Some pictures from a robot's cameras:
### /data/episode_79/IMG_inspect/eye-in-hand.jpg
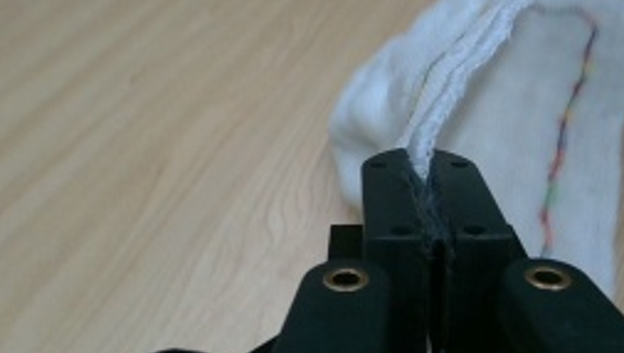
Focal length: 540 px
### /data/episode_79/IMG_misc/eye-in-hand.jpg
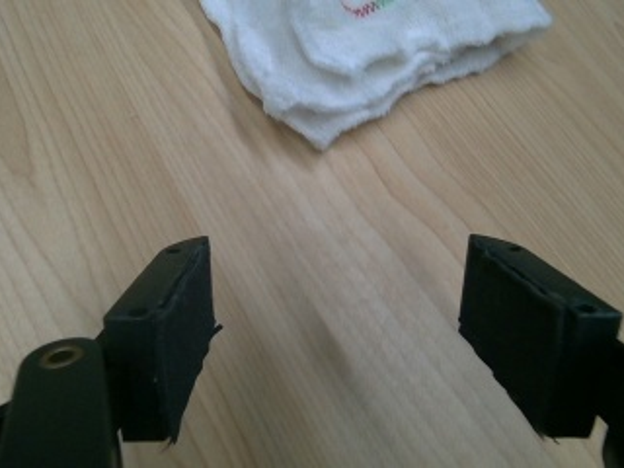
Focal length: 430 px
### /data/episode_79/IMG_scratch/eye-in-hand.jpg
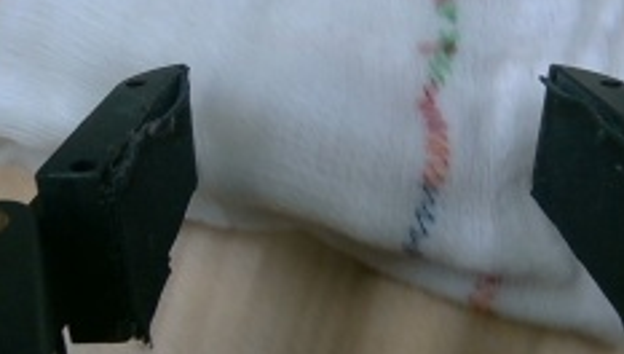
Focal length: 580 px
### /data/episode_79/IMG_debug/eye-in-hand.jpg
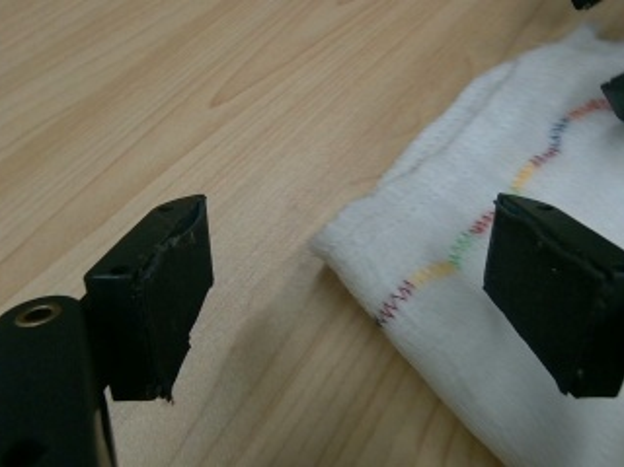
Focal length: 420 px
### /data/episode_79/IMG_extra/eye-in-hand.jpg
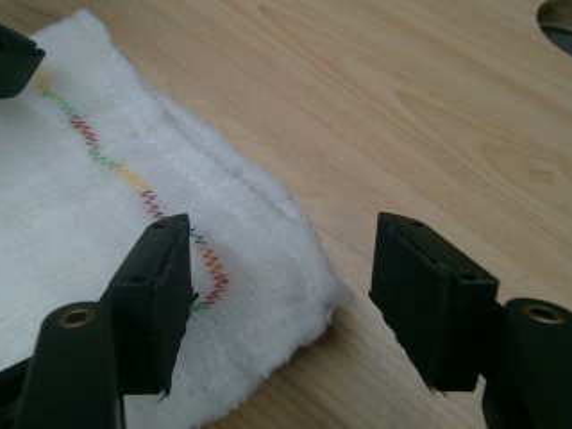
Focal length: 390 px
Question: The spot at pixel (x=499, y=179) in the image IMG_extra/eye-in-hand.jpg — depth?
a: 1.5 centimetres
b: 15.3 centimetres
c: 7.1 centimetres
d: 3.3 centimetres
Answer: b

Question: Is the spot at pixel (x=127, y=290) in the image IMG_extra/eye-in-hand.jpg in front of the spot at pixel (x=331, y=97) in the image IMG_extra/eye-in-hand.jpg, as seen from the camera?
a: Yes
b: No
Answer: a

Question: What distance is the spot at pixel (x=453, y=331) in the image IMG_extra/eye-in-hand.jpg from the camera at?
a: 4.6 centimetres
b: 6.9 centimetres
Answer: b

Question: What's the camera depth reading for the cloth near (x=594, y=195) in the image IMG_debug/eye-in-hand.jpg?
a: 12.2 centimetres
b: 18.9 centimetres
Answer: a

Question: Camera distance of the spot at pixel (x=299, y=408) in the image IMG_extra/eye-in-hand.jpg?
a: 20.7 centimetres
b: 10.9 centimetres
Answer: b

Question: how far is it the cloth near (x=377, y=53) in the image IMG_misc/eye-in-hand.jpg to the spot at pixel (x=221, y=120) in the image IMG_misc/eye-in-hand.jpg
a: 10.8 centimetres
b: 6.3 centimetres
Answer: b

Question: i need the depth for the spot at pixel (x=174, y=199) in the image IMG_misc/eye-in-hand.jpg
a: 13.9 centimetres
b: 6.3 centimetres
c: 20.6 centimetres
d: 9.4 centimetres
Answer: a

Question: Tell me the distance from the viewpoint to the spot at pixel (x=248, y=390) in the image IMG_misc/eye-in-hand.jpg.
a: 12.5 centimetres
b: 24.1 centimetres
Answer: a

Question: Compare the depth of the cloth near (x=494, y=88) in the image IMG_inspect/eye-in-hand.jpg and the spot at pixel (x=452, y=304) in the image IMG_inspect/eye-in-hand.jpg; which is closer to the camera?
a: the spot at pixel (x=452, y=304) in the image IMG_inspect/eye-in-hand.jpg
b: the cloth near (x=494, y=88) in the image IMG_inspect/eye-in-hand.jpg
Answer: a

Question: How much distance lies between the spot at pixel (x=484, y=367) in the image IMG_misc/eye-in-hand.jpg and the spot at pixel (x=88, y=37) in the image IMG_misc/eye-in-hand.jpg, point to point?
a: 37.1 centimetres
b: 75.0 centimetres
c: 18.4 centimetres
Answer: c

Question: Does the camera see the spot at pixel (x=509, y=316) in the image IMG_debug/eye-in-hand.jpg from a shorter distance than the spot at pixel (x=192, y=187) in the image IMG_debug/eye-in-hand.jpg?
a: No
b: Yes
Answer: b

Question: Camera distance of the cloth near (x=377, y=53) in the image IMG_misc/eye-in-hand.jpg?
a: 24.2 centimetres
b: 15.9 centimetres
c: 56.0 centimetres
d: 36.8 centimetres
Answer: b

